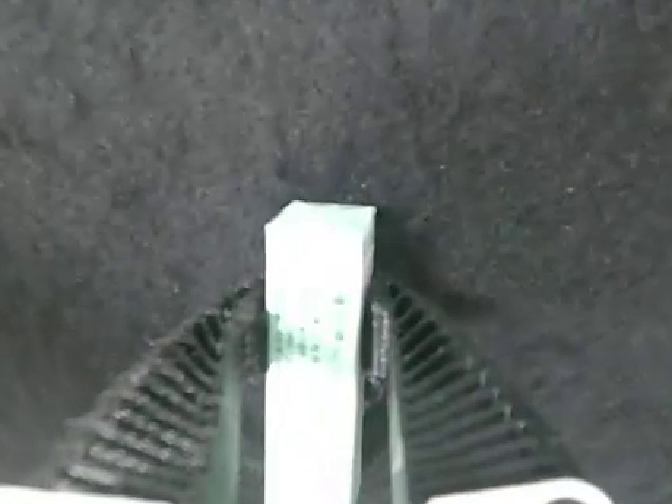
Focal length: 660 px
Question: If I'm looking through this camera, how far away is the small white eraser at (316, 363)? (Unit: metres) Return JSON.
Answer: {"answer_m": 0.125}

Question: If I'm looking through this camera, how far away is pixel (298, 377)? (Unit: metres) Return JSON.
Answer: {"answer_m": 0.127}

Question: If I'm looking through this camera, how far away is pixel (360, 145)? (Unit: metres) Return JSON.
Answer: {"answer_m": 0.120}

